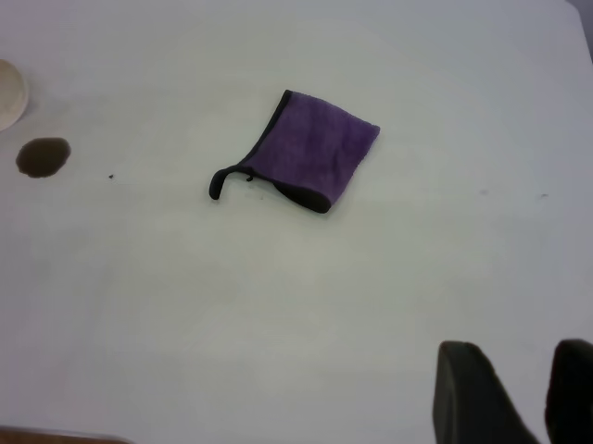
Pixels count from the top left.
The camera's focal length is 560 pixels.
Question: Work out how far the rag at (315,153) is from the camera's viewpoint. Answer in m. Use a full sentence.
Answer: The range from the camera to the rag at (315,153) is 0.574 m.

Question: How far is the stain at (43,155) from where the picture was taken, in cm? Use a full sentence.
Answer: From the viewpoint of this photo, the stain at (43,155) is 56.9 cm away.

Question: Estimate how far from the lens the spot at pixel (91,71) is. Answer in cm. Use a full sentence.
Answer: The camera sees the spot at pixel (91,71) at a depth of 62.5 cm.

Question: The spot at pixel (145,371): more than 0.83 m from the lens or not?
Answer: no

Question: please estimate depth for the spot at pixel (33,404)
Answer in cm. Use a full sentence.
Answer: Relative to the camera, the spot at pixel (33,404) sits at a depth of 45.1 cm.

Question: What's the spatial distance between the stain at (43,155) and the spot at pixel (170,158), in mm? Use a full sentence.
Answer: In the real scene, the stain at (43,155) and the spot at pixel (170,158) are separated by 127 mm, point to point.

